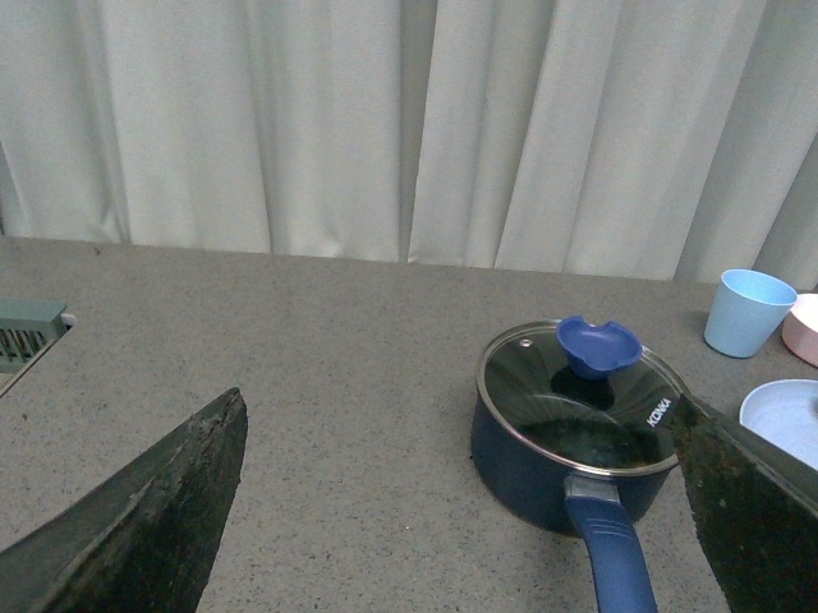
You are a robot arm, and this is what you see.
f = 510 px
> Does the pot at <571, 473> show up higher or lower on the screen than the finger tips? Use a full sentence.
In the picture, the pot at <571, 473> appears lower than the finger tips.
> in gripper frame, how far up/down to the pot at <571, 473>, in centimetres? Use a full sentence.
The gripper's vertical error to the pot at <571, 473>, expressed in its own frame, is 19.3 centimetres down.
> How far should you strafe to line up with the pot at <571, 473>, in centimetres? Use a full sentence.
In the left-right direction, the pot at <571, 473> is displaced from the claw by 9.9 centimetres to the right.
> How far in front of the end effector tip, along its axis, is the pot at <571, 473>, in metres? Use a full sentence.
Counting only the direction the gripper points, the pot at <571, 473> is ahead of the jaw tips by 0.160 metres.
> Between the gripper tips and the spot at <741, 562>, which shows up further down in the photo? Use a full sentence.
The spot at <741, 562> is further down in the photo.
